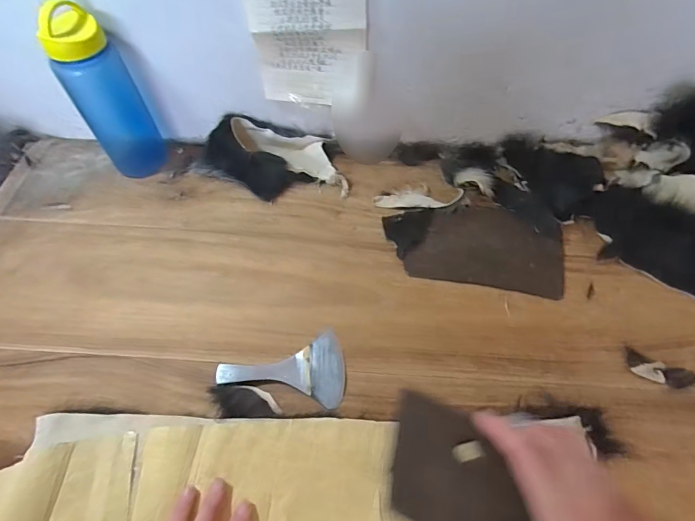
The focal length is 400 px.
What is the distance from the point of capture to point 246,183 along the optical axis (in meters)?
0.579

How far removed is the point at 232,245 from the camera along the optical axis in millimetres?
531

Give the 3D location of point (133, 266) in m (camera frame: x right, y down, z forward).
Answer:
(-0.277, 0.008, 0.511)

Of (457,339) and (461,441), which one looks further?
(457,339)

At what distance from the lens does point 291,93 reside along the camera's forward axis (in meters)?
0.543

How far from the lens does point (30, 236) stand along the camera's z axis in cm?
54.1

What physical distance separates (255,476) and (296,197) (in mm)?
365

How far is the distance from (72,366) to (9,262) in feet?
0.614

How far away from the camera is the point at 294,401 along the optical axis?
0.426 m

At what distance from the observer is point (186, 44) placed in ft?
1.678

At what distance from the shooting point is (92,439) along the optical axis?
392mm

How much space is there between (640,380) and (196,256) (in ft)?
1.802

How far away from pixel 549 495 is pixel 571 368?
9.51 inches

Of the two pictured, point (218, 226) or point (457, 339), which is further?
point (218, 226)

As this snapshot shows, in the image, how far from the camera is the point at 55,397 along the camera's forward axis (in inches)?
16.66

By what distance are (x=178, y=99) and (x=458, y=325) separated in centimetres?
50.3

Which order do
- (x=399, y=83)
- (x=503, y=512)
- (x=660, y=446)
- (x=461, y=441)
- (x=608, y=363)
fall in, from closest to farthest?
(x=503, y=512)
(x=461, y=441)
(x=660, y=446)
(x=608, y=363)
(x=399, y=83)

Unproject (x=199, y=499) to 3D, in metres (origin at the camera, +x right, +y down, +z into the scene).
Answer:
(-0.135, 0.219, 0.361)

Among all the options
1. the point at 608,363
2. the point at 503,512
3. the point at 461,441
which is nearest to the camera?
the point at 503,512

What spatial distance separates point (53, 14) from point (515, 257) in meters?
0.612

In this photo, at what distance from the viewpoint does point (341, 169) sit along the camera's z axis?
61.2 centimetres

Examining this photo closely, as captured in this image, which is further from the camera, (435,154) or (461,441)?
(435,154)

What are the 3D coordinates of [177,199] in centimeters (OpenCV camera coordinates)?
(-25.1, -8.9, 58.0)
